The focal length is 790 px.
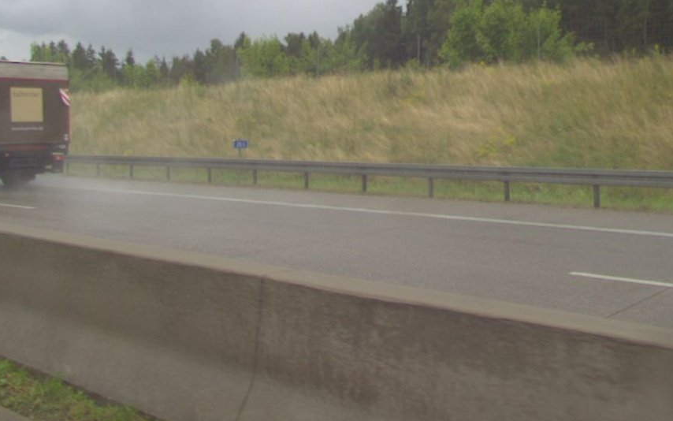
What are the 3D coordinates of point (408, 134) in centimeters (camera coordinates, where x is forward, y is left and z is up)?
(2418, -223, 229)

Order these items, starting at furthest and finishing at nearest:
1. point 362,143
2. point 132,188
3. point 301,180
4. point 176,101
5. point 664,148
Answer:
point 176,101, point 362,143, point 301,180, point 664,148, point 132,188

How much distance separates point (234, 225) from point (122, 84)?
30.2 feet

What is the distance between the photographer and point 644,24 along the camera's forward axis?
71.0 meters

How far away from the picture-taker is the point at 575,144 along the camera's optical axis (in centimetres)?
2067

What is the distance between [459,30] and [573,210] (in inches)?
669

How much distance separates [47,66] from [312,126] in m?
10.9

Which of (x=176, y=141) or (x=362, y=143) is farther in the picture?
(x=176, y=141)

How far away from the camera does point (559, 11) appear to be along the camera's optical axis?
90.1 ft

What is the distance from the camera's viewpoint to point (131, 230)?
491 inches

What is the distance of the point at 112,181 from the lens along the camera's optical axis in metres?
20.5

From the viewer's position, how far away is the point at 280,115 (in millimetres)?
29706

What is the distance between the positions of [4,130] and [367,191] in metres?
8.83

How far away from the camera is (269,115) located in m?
30.2

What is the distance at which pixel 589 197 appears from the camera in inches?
705

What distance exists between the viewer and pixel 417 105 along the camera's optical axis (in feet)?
85.7

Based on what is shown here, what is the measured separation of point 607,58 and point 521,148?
4931mm

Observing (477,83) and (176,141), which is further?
(176,141)

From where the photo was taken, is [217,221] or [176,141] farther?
[176,141]

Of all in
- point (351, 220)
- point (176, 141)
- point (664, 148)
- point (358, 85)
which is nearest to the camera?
point (351, 220)

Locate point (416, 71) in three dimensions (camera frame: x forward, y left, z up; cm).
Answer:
(2849, -294, 497)

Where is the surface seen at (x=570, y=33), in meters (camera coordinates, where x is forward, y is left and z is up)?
(28.23, -8.59, 6.29)

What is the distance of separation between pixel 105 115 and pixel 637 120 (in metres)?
14.2
